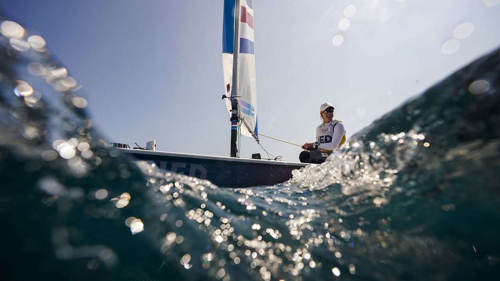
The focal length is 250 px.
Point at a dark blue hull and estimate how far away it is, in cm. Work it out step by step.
Pixel: (220, 168)
Edges: (117, 148), (306, 165)
Size in the image = √((306 - 117)² + (165 - 148)²) = 190 px
Actual size ≈ 268.0 cm
Distance = focal length × actual size / size in the image = 250 × 268.0 / 190 = 352.6 cm
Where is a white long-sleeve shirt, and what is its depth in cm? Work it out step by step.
Pixel: (330, 135)
Edges: (319, 148), (340, 121)
Size in the image = √((340 - 319)² + (148 - 121)²) = 34 px
Actual size ≈ 58.2 cm
Distance = focal length × actual size / size in the image = 250 × 58.2 / 34 = 427.9 cm
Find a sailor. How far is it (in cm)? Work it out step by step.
Pixel: (324, 137)
Edges: (312, 162), (334, 108)
Size in the image = √((334 - 312)² + (162 - 108)²) = 58 px
Actual size ≈ 98.5 cm
Distance = focal length × actual size / size in the image = 250 × 98.5 / 58 = 424.6 cm
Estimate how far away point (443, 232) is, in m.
1.331
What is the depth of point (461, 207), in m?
1.353
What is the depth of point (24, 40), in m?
1.302
